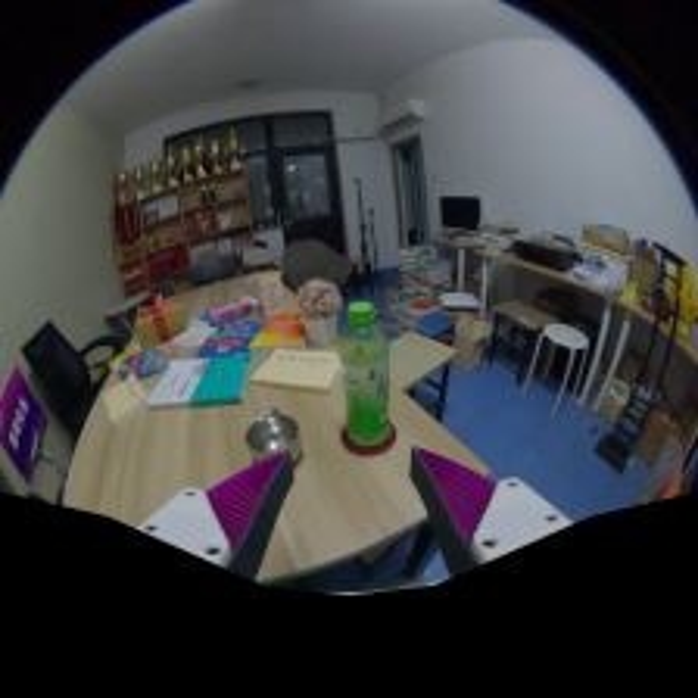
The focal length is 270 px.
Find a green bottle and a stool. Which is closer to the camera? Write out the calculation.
Green bottle: pixel (366, 372), depth ≈ 32.2 cm
Stool: pixel (565, 334), depth ≈ 119.8 cm
Comparison: 32.2 < 119.8
Closer: green bottle
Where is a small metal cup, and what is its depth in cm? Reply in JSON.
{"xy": [272, 440], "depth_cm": 36.9}
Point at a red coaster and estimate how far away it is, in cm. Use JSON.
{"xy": [369, 450], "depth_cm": 38.3}
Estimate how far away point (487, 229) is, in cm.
164.1
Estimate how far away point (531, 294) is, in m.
1.891
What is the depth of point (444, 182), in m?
2.394
